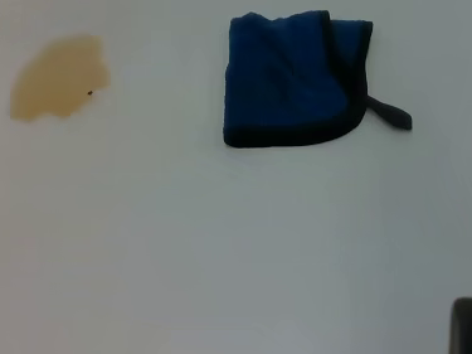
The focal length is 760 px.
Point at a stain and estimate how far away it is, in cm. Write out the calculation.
Location: (62, 78)
Edges: (13, 117), (101, 46)
Size in pixels = √((101 − 13)² + (117 − 46)²) = 113 px
Real size ≈ 8.7 cm
Distance = focal length × real size / size in pixels = 760 × 8.7 / 113 = 58.5 cm
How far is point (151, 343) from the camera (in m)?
0.47
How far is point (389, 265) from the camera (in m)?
0.49
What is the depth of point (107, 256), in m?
0.51
